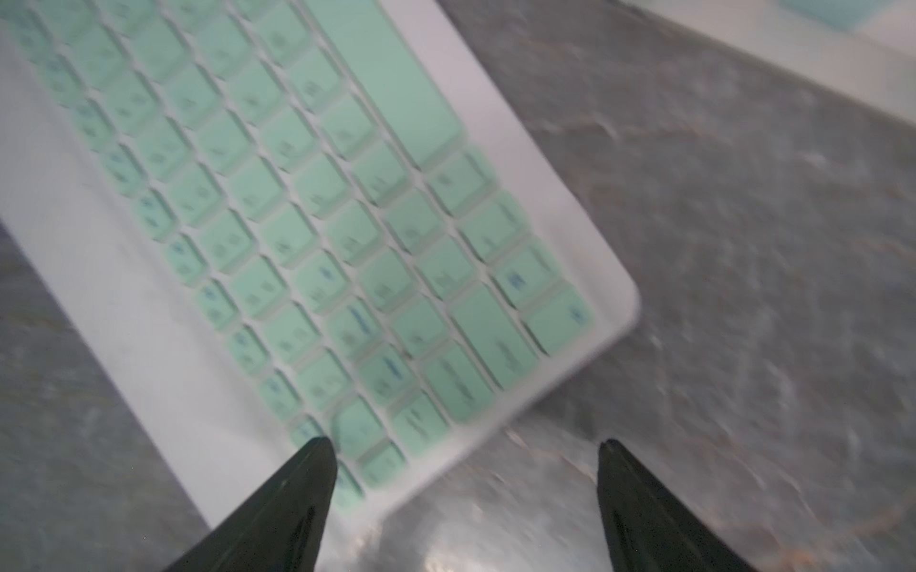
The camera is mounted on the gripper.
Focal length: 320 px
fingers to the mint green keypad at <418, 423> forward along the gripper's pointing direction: 1 cm
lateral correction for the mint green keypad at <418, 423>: left
